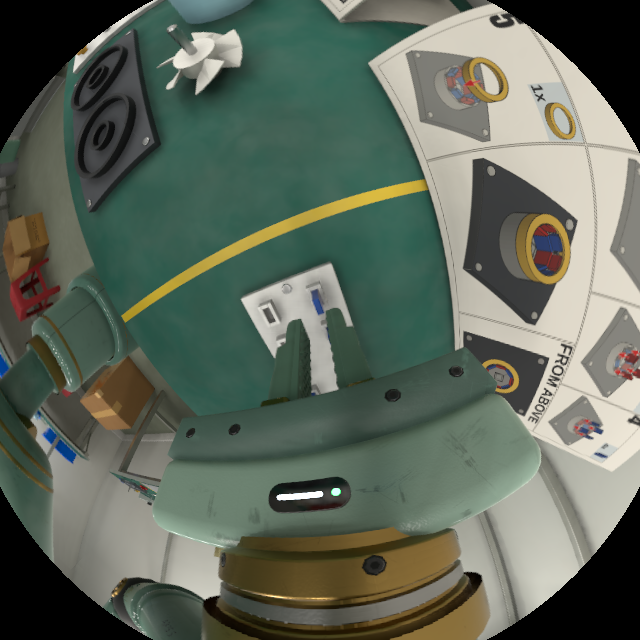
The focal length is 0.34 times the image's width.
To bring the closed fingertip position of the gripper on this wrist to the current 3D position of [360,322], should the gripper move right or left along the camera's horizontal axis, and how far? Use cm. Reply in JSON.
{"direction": "right", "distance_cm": 4.1}

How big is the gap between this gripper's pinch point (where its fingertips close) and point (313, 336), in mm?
53

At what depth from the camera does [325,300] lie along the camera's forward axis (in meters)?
0.18

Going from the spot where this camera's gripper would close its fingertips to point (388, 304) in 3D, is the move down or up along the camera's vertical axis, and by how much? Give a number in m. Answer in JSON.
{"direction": "up", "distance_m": 0.019}

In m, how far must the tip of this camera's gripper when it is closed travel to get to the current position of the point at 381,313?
0.08

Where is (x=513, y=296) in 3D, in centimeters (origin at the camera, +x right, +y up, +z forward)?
(16.4, 2.0, 13.2)

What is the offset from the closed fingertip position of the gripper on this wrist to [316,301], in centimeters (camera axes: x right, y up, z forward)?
(-0.1, 1.8, 0.5)

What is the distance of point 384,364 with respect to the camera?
0.24 meters

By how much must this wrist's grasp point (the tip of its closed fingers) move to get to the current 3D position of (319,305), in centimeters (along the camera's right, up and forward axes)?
(0.2, 1.5, 0.7)

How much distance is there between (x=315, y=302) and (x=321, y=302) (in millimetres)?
12

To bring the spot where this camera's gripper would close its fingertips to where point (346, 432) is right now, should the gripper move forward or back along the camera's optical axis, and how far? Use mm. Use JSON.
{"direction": "back", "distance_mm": 102}

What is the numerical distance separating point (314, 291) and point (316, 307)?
0.02 metres

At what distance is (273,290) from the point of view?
181mm

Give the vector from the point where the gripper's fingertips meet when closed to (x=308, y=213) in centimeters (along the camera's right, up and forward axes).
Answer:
(-0.7, 9.0, 0.7)

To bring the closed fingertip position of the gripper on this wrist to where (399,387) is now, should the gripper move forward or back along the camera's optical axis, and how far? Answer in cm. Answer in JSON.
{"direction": "back", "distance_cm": 9.5}

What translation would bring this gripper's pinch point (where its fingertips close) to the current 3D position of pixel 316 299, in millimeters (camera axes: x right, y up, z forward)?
(-1, 19, 5)

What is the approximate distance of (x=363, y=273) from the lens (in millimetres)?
186

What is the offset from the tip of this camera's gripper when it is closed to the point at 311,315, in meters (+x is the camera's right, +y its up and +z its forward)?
(-0.006, 0.008, 0.041)

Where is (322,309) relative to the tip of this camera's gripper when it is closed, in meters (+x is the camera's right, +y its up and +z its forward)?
(0.004, 0.012, 0.009)
